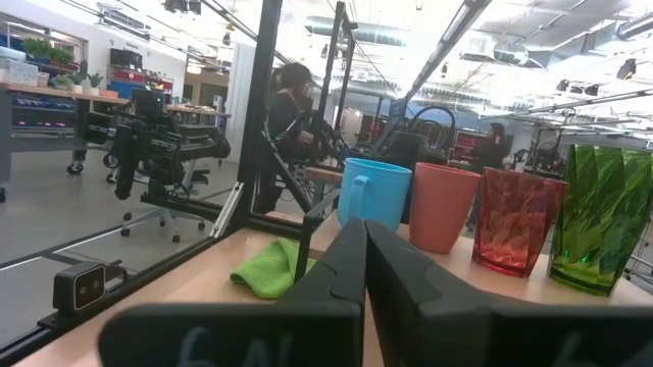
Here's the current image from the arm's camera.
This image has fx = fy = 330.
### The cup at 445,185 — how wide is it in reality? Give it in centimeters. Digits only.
6.8

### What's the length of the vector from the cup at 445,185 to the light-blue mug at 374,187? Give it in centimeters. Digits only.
8.7

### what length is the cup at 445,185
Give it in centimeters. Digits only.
10.7

